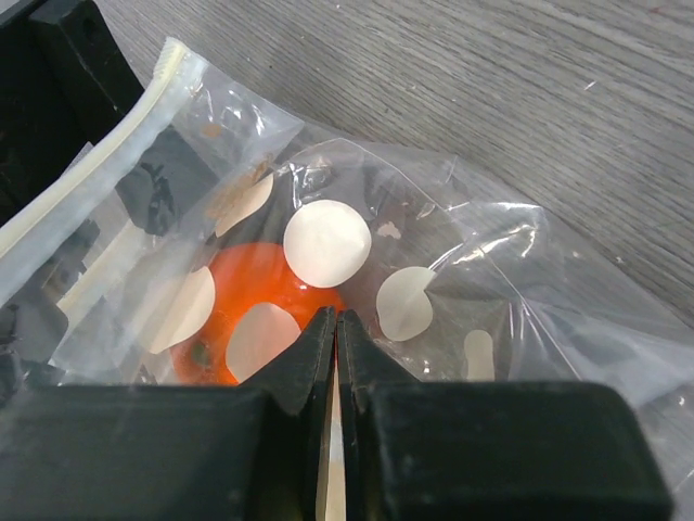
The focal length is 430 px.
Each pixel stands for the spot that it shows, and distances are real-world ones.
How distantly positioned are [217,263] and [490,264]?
0.312ft

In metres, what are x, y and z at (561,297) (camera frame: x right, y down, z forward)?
(0.070, 0.010, 0.134)

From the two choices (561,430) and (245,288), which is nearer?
(561,430)

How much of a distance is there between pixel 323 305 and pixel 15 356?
93 millimetres

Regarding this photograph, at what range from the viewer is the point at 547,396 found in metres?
0.034

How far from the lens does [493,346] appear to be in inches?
5.62

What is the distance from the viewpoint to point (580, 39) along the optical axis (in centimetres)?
12.8

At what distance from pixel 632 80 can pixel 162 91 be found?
5.66 inches

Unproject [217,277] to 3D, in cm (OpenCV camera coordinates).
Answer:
(-4.4, 0.4, 15.0)

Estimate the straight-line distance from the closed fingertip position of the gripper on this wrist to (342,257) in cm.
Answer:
2.3

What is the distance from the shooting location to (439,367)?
0.153m

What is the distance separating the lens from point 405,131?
0.164 metres

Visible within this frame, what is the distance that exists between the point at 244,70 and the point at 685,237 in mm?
195

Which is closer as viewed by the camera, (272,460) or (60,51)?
(272,460)

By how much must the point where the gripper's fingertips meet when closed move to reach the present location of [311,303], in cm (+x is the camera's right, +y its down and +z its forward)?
(-0.9, -0.4, 0.8)

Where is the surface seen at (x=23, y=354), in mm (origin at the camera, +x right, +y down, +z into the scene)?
(-83, 23, 110)

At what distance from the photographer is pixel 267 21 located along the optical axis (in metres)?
0.202

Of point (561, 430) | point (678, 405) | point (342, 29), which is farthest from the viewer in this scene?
point (342, 29)

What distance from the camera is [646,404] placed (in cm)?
12.2

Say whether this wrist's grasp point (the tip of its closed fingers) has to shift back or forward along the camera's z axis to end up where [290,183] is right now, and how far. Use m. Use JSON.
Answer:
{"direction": "forward", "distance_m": 0.027}

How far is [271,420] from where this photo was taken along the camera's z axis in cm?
4.0

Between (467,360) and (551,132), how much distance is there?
3.14 inches

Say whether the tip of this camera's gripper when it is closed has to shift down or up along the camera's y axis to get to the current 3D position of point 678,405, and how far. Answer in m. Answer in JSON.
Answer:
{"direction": "down", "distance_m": 0.022}

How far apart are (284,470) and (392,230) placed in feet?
0.404

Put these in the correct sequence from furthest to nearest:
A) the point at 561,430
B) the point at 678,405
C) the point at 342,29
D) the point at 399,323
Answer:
the point at 342,29, the point at 399,323, the point at 678,405, the point at 561,430

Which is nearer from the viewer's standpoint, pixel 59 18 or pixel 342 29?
pixel 59 18

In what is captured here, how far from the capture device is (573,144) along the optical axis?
131 millimetres
